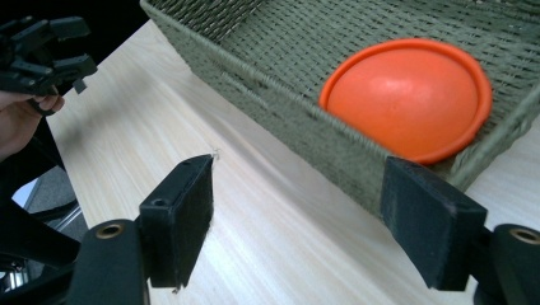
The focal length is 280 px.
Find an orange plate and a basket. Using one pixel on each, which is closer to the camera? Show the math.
Orange plate: at (408, 92), depth ≈ 26.6 cm
Basket: at (265, 48), depth ≈ 39.2 cm
Comparison: 26.6 < 39.2
Closer to the camera: orange plate
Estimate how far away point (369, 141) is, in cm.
15.2
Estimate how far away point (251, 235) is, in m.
0.278
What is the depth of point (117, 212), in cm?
35.6
